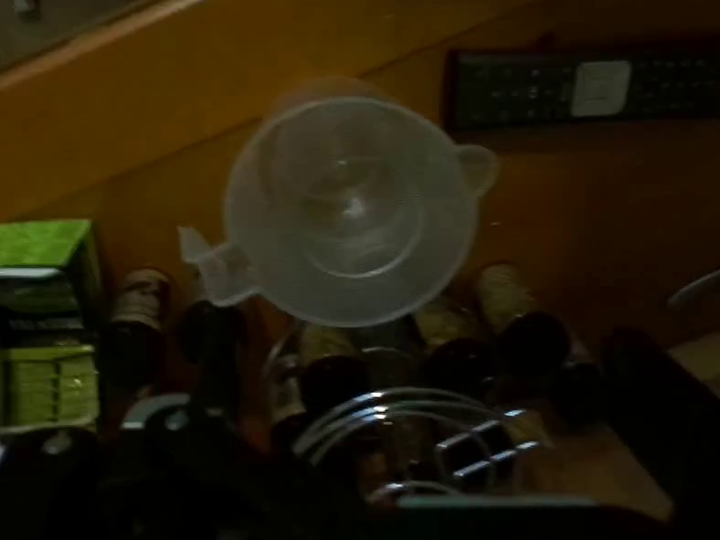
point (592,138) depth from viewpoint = 19.1in
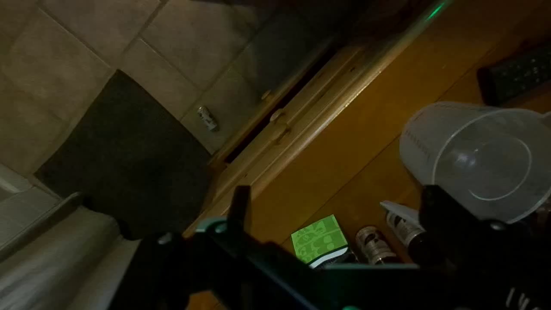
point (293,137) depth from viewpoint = 18.5in
